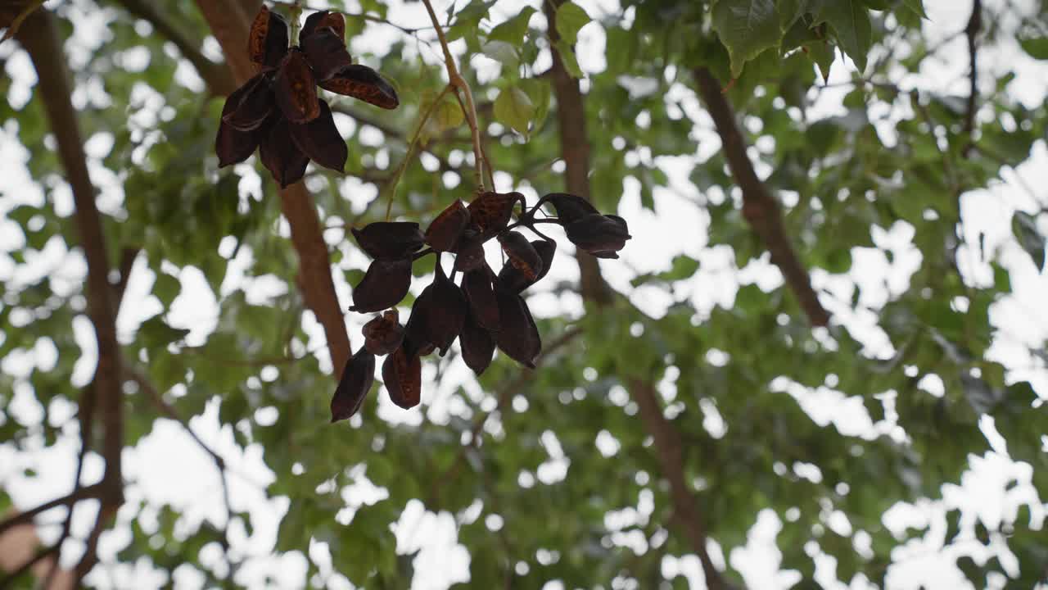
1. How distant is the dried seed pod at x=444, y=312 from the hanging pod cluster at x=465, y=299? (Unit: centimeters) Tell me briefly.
The distance is about 1.5cm.
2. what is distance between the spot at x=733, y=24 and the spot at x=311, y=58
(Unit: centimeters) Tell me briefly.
I get 27.4cm.
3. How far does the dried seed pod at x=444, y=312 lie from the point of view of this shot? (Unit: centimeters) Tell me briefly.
The dried seed pod at x=444, y=312 sits about 73.2cm away.
